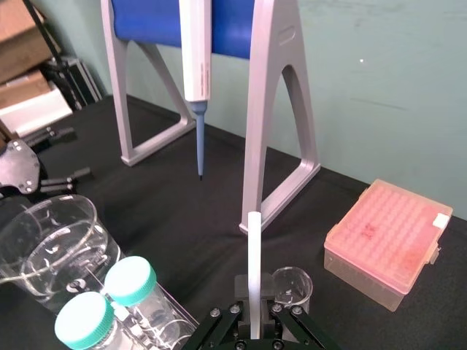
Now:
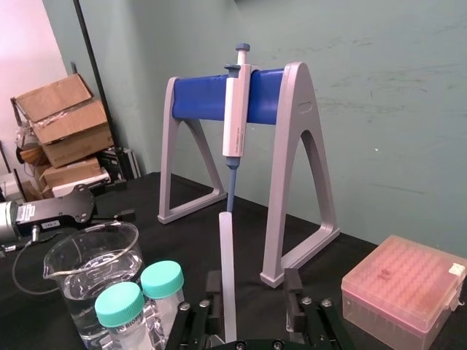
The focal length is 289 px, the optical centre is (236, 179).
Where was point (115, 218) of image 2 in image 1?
[69, 182]
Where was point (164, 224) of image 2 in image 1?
[130, 167]
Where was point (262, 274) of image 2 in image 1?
[241, 226]
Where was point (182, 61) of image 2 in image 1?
out of view
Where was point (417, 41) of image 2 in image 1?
out of view
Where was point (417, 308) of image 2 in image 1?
[399, 270]
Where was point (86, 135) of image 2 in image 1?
[18, 42]
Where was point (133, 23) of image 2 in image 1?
out of view
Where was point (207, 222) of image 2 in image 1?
[178, 160]
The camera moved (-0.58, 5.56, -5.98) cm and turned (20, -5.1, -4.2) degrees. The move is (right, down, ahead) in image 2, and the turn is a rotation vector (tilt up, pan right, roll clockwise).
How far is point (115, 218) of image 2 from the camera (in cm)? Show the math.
Same point in image 1: (69, 182)
Lens distortion: small
With the camera's turn undone = (69, 182) rotated by (-20, 5.1, 4.2) degrees = (90, 273)
Disparity in y = 273 - 218 = 55 px
Pixels from centre = 273 - 179 = 94 px
Depth = (focal length * move down - pixels from centre * move ahead) / disparity = (289 * 5.56 - 94 * (-5.98)) / 55 = (1606.84 - (-562.12)) / 55 = 2168.96 / 55 = 39.4 cm
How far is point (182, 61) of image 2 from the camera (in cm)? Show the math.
Same point in image 1: out of view, so can't triangulate
Estimated depth: about 109.1 cm
